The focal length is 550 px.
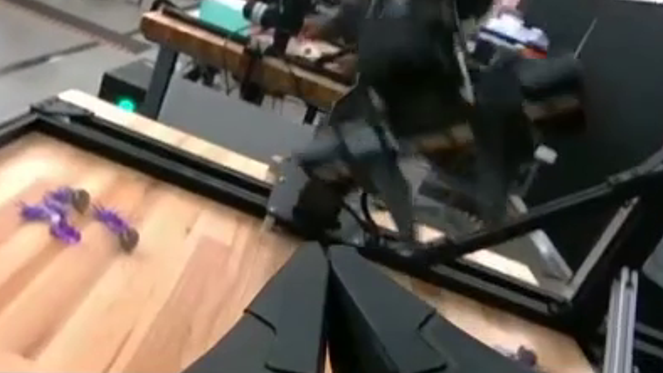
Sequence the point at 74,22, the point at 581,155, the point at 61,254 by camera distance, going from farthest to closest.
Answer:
the point at 74,22 → the point at 581,155 → the point at 61,254

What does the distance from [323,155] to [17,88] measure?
9.877ft

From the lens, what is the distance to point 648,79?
321.2 cm

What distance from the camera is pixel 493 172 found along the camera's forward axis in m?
0.332

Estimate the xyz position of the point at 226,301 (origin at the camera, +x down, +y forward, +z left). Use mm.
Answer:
(106, 498, 98)

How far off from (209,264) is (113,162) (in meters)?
0.210

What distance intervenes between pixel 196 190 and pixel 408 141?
0.371m

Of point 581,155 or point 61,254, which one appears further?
point 581,155

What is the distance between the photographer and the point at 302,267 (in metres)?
0.091

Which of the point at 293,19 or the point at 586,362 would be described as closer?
the point at 586,362

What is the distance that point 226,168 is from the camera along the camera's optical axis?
28.40 inches

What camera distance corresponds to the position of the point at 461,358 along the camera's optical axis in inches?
2.49

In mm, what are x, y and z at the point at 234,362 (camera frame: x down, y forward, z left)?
(20, 61, 11)

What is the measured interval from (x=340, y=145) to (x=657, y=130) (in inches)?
123.13

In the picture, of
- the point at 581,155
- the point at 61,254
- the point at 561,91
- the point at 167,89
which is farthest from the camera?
the point at 581,155

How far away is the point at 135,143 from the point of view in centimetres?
69.1

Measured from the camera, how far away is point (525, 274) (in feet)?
2.676

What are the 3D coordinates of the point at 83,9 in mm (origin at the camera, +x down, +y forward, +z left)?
(-1650, 4823, 2308)

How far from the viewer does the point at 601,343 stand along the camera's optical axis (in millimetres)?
710

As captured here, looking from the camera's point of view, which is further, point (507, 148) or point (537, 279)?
point (537, 279)

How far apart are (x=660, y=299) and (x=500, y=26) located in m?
2.404

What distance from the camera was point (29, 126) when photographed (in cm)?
62.1

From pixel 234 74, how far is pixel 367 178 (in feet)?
4.506
